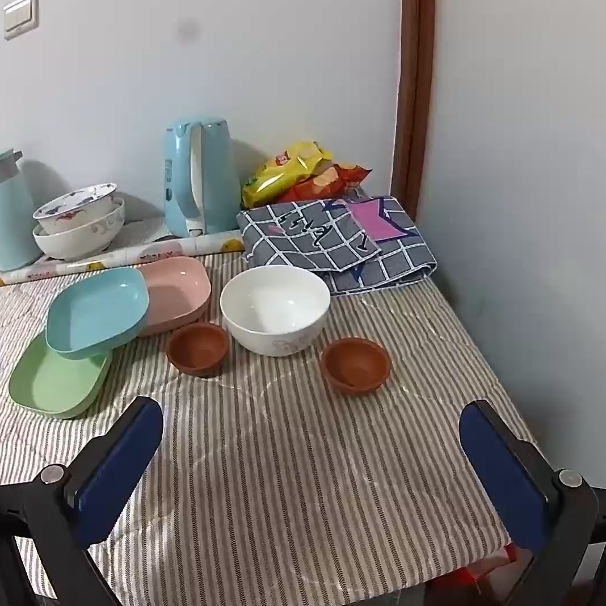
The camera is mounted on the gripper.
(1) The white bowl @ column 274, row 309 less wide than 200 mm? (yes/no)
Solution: yes
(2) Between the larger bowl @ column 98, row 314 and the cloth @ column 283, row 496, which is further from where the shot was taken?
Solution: larger bowl
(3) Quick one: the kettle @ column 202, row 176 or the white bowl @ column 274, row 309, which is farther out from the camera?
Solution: kettle
